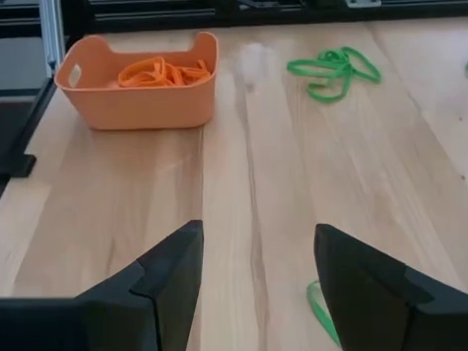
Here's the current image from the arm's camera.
- distance from fingertips to the orange basket at column 115, row 107: 24.3 centimetres
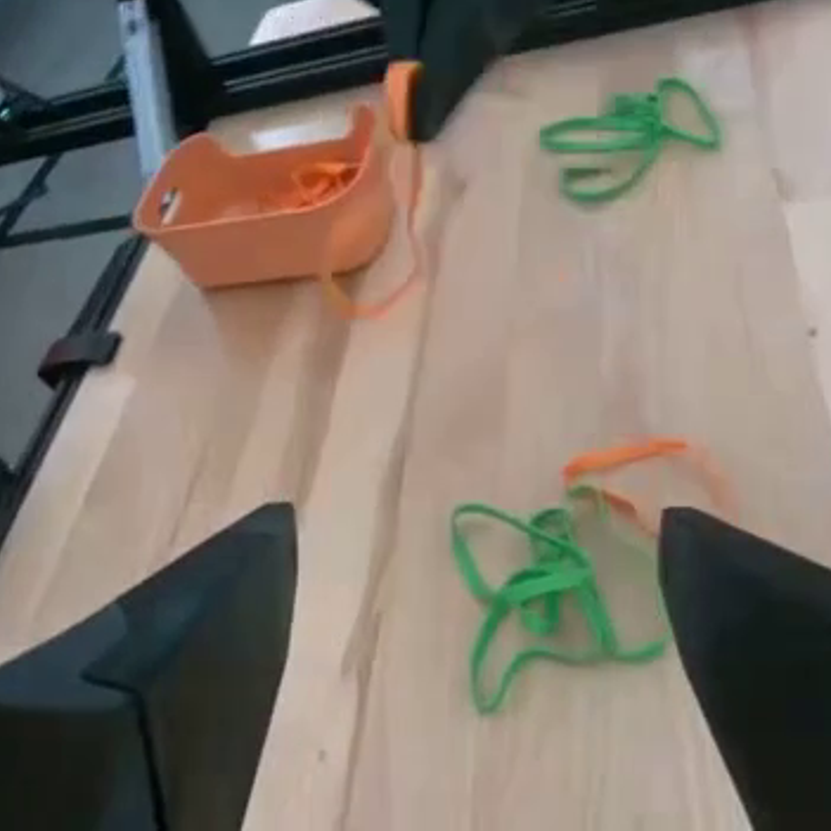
- distance from fingertips to the orange basket at column 230, row 249: 38.8 centimetres
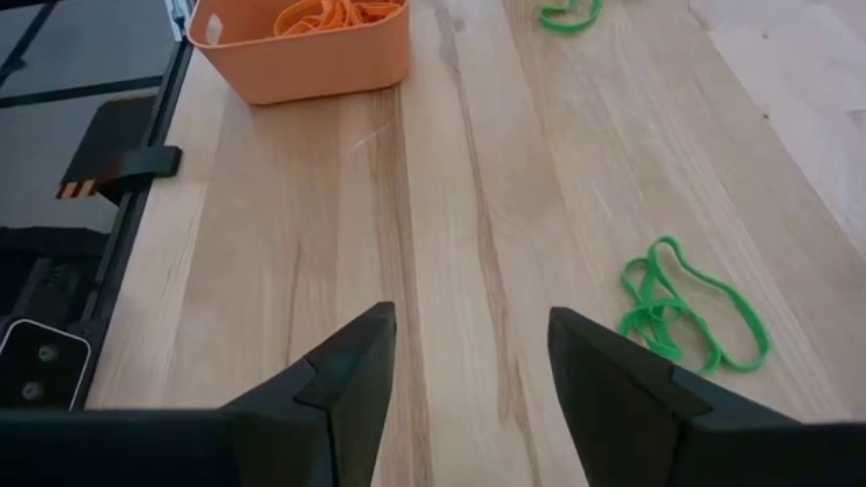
- distance from fingertips to the orange basket at column 320, row 62: 25.5 centimetres
